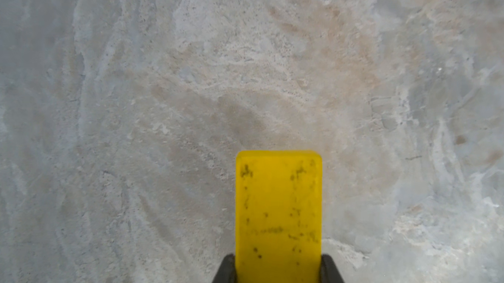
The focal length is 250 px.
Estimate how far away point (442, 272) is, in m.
0.131
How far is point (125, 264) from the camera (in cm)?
15.8
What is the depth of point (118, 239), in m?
0.159
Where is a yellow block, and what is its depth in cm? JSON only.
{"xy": [277, 177], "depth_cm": 8.4}
